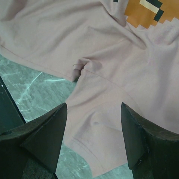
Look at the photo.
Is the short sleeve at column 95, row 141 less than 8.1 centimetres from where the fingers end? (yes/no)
no
